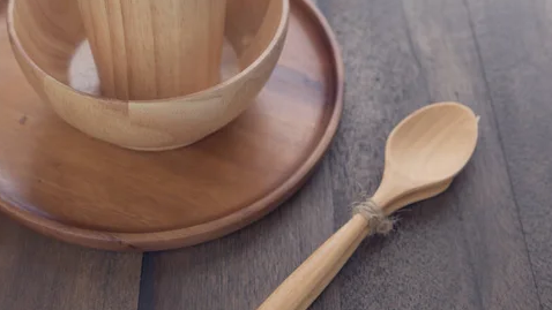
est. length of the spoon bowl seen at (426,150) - 68 mm
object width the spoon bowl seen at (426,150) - 39 mm
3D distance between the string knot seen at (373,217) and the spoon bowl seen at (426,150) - 57 mm
